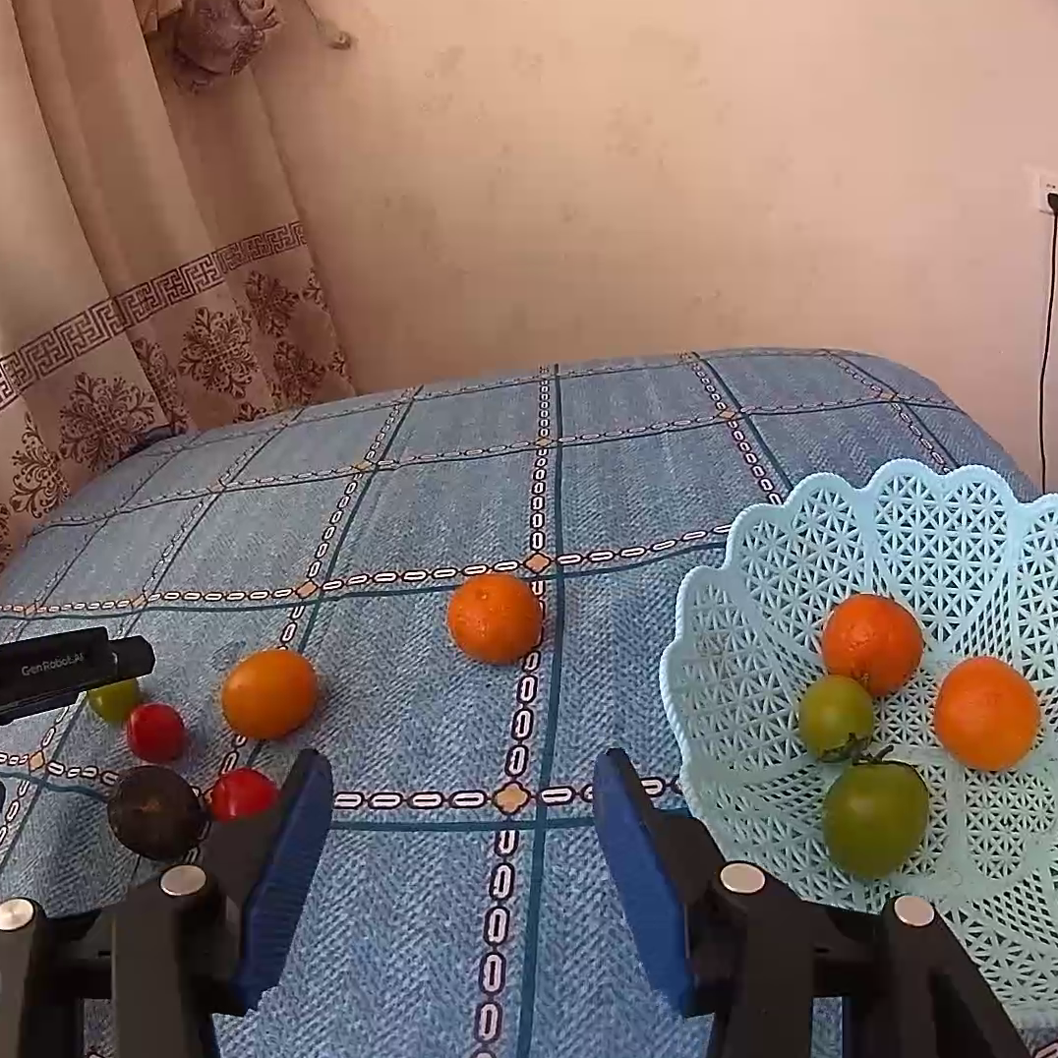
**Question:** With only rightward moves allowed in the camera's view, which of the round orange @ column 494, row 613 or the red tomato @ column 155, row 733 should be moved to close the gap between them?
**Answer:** the red tomato

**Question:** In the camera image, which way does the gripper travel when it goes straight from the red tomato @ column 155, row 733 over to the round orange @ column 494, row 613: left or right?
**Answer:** right

